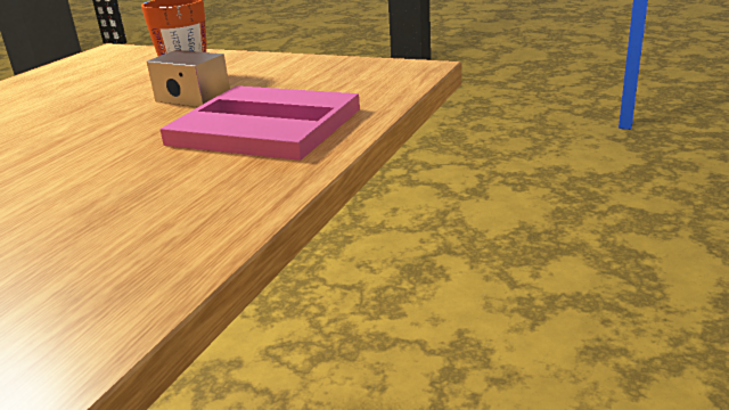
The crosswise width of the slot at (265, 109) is 3.6 cm.
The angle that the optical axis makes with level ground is 27°.
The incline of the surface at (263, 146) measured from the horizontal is 90°.
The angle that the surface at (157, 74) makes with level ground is 90°.
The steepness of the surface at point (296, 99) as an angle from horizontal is 1°.
